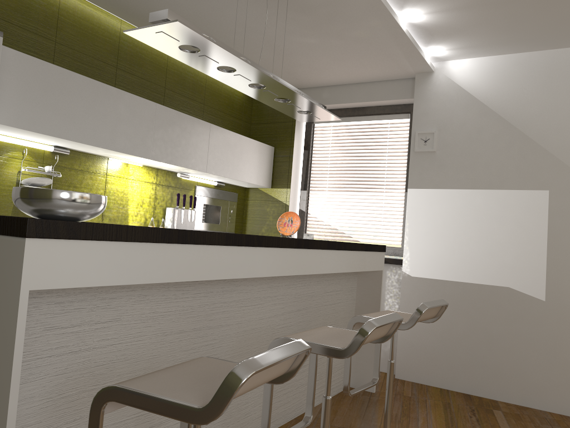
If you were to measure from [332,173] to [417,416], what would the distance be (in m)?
2.51

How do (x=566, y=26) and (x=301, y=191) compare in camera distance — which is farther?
(x=301, y=191)

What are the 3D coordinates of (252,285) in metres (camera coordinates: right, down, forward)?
(-0.17, 0.38, 2.65)

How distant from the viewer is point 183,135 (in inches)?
157

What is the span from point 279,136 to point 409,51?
172 centimetres

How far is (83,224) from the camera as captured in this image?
1472 millimetres

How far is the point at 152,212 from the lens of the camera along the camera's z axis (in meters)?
4.18

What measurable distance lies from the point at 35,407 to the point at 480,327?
132 inches

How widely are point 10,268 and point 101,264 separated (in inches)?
10.3

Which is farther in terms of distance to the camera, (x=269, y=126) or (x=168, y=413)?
(x=269, y=126)

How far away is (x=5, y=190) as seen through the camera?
3094mm

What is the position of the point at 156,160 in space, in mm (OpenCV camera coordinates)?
(-975, -402, 3735)

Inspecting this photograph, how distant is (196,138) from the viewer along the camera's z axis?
4118 mm

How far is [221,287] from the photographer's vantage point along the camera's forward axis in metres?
2.41

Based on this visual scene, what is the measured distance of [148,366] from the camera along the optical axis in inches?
79.3

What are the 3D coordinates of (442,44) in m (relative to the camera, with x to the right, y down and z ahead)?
(1.25, -1.34, 3.92)

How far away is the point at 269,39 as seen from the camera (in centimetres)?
387

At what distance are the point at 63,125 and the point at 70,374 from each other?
6.08 ft

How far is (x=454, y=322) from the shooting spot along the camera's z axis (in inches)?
159

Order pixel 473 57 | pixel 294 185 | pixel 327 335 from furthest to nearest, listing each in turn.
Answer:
pixel 294 185 > pixel 473 57 > pixel 327 335

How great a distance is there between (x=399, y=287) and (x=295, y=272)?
2.06 m

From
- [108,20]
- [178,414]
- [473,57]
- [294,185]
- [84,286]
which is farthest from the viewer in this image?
[294,185]

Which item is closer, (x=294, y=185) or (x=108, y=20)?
(x=108, y=20)
